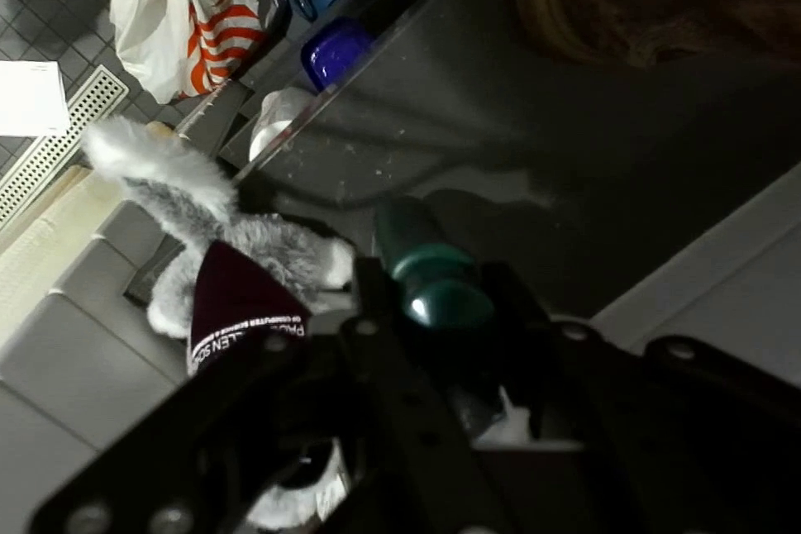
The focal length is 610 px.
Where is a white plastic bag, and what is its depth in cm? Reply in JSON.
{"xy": [195, 2], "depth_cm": 93.6}
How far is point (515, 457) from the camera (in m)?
0.093
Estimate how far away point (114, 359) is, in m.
0.304
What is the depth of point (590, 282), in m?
0.356
